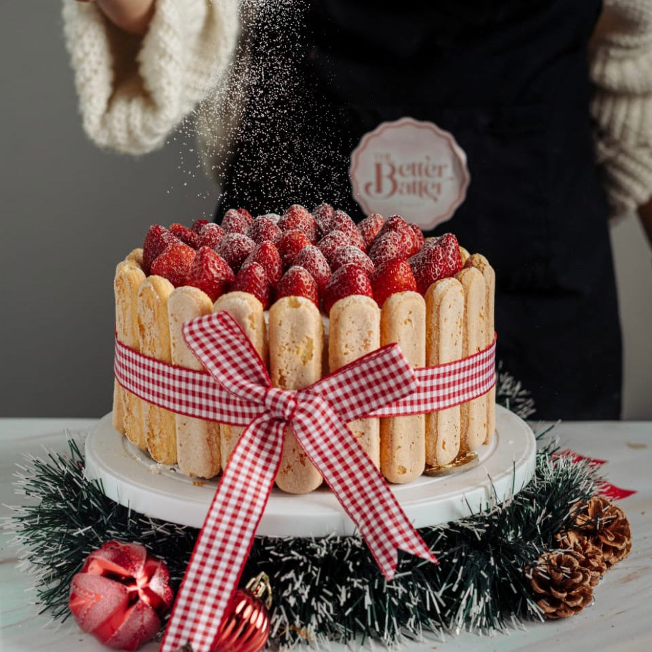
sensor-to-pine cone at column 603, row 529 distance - 826 mm
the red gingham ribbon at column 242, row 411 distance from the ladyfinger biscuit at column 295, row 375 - 37 mm
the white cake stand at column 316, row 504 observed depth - 740 mm
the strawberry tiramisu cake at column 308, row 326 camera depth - 737 mm
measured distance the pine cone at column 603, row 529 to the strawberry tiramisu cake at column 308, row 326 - 245 mm
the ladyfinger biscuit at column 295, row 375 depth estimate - 743 mm
